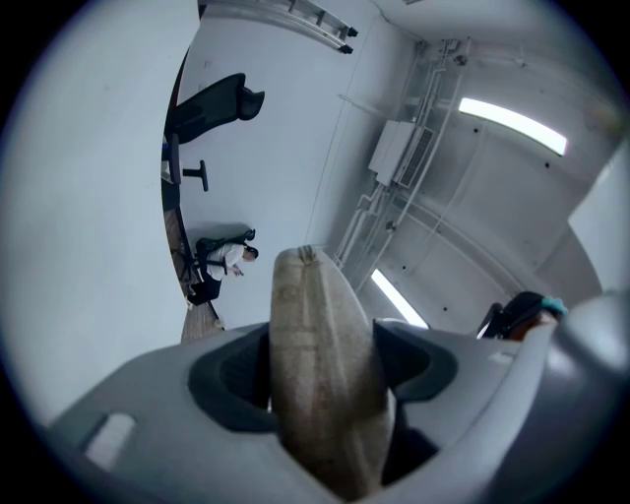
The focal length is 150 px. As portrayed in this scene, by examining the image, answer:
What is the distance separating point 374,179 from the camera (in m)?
2.176

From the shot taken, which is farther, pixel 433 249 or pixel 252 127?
pixel 433 249

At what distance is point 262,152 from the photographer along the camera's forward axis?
1.536 meters

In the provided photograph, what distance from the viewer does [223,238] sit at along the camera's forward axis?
6.141ft

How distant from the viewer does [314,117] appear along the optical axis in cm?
149.1

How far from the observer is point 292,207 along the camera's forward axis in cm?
220.3

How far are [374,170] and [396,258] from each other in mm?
1621

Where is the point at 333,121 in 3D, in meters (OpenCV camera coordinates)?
(0.159, -1.699, 1.609)

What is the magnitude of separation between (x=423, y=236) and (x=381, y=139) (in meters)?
1.654

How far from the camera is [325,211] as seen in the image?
2.523 meters

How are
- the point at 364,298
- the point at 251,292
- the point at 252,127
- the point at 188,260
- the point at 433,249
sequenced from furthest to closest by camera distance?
the point at 364,298 → the point at 251,292 → the point at 433,249 → the point at 188,260 → the point at 252,127

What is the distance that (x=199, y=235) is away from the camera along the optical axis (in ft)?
5.750

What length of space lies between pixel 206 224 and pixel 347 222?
245.6cm

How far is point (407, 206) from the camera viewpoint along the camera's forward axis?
1759 millimetres

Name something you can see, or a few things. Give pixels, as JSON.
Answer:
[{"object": "case", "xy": [319, 363]}]

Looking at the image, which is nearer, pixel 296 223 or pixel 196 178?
pixel 196 178

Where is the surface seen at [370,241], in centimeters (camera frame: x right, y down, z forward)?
(91.9, -14.2, 267.7)

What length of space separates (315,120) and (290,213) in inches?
52.84
